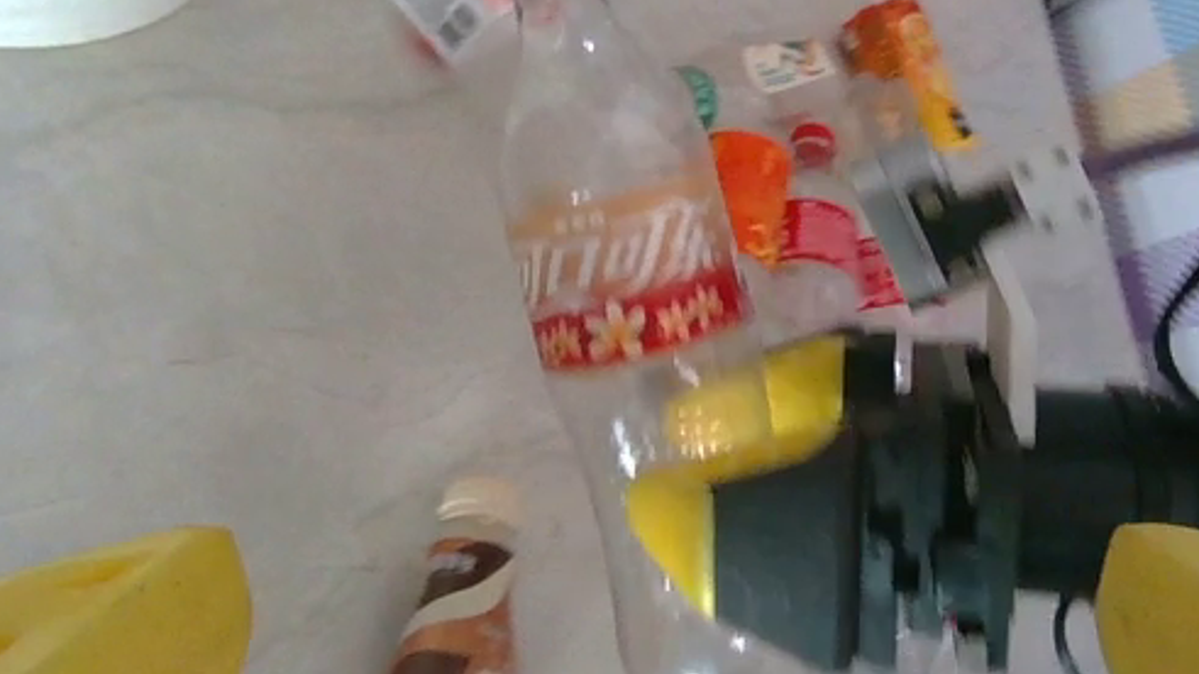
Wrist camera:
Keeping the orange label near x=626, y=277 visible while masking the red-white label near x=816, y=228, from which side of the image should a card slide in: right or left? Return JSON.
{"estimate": "right"}
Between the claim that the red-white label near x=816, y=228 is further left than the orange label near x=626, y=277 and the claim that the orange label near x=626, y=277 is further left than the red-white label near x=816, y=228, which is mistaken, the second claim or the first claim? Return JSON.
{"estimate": "the first claim"}
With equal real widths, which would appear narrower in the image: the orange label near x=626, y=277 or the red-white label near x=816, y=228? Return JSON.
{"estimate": "the red-white label"}
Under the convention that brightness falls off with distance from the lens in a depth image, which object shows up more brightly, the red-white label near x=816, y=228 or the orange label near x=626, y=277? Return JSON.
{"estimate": "the orange label"}
